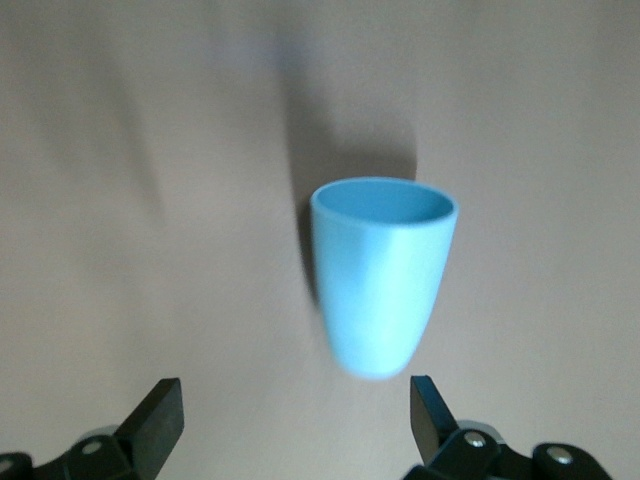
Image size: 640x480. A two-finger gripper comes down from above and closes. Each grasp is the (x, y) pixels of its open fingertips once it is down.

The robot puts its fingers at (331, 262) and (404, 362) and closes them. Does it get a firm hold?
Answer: No

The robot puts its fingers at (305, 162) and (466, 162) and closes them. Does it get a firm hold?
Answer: No

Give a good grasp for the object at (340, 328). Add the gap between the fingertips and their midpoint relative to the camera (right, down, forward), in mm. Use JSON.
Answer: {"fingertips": [[301, 283], [446, 284]], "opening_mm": 86, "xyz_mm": [31, 25, 225]}

